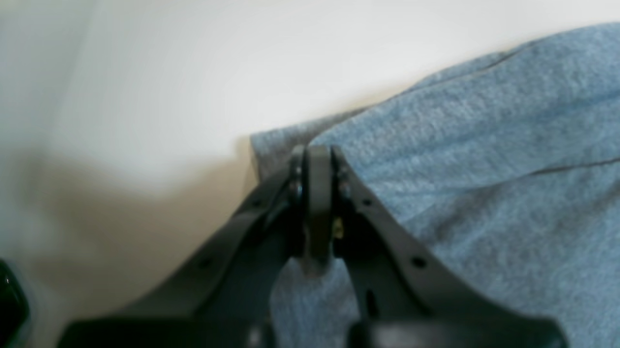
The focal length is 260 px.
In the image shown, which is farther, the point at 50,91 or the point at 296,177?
the point at 50,91

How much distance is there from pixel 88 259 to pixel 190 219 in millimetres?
85

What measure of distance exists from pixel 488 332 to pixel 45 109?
273 mm

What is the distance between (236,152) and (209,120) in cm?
2.9

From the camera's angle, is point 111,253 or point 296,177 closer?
point 296,177

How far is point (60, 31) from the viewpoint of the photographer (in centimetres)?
18.1

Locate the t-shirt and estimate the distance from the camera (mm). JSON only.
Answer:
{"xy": [485, 145], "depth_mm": 165}

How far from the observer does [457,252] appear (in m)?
0.170

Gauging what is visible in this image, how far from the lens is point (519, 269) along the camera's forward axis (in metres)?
0.167

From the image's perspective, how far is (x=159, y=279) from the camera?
19.0cm

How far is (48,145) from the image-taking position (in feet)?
0.612

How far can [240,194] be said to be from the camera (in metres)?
0.182

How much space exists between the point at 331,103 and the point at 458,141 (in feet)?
0.276

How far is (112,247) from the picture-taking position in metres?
0.190

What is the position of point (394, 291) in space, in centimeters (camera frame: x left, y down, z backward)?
(-1.9, 2.8, -6.4)

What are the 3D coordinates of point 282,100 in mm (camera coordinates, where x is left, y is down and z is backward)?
(22, -51, -176)

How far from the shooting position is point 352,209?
87 millimetres
